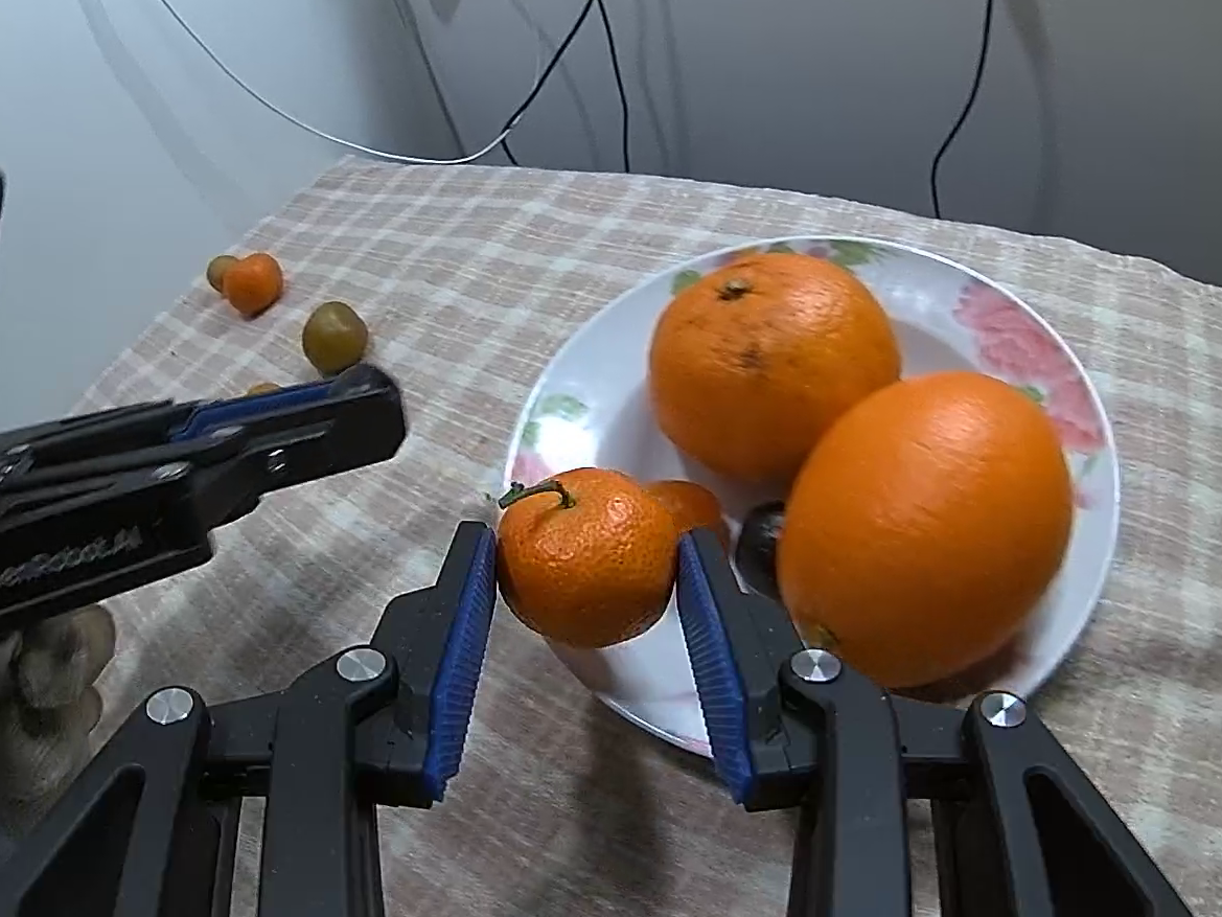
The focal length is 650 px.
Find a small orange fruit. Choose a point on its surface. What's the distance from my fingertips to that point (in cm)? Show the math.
Where the fingertips would meet: pixel (587, 557), depth ≈ 12.9 cm
Small orange fruit: pixel (583, 543), depth ≈ 11.0 cm
Ahead = object depth - fingertip depth = 11.0 - 12.9 = -1.9 cm
Right of the fingertips ≈ -0.1 cm
Down from the fingertips ≈ -0.8 cm
Straight-line distance = √(ahead² + right² + down²) = √((-1.9)² + (-0.1)² + (-0.8)²) = 2.1 cm
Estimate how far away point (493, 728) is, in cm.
15.9
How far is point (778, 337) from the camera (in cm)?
15.3
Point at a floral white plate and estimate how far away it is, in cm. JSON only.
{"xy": [954, 321], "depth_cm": 18.7}
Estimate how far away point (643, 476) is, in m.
0.200
